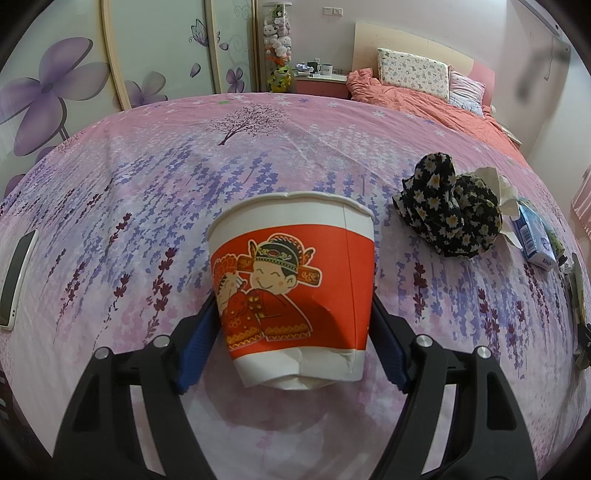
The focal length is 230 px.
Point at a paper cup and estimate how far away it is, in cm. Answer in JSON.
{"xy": [291, 295], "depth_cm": 8.1}
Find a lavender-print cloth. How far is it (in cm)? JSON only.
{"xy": [147, 206], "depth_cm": 17.3}
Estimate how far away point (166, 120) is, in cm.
30.4
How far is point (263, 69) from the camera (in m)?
1.668
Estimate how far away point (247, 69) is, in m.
1.528
